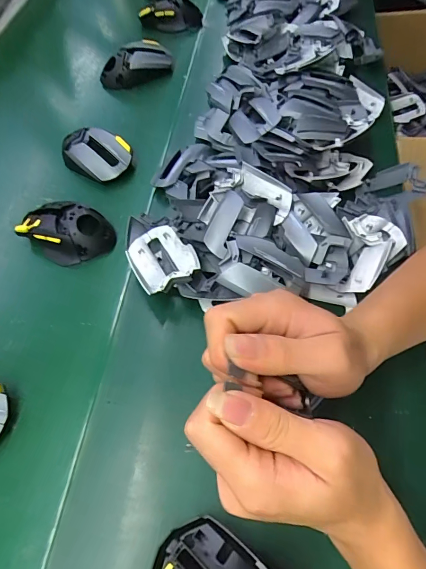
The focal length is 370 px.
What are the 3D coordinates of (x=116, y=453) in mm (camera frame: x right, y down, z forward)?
(-80, 141, 313)

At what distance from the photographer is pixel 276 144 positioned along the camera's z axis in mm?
434

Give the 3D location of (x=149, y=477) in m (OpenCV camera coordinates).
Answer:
(-0.051, 0.156, 0.303)

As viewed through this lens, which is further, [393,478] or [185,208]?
[393,478]

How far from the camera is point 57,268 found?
1.393 ft

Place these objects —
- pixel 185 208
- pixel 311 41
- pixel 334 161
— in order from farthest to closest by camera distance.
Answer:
pixel 311 41, pixel 334 161, pixel 185 208

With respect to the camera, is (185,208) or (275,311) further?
(185,208)

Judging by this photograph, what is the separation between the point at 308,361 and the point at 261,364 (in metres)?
0.03

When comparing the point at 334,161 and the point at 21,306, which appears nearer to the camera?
the point at 21,306

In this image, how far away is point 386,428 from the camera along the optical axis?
0.49m

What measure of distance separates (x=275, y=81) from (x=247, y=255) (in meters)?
0.30

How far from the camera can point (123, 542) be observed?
0.927ft

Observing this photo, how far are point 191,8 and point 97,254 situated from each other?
0.51 metres

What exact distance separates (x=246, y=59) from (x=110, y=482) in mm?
574

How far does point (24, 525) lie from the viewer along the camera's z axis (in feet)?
0.99

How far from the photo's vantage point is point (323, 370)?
20.4cm

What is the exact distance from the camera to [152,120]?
630mm

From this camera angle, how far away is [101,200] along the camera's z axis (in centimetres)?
47.2

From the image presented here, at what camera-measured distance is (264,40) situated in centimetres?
55.1

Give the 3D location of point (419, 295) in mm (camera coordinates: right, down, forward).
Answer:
(161, 9, 292)

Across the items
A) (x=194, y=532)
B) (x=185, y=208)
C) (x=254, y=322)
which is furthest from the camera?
(x=185, y=208)

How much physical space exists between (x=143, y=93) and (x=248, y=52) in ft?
0.57

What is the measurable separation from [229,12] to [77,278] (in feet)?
1.89
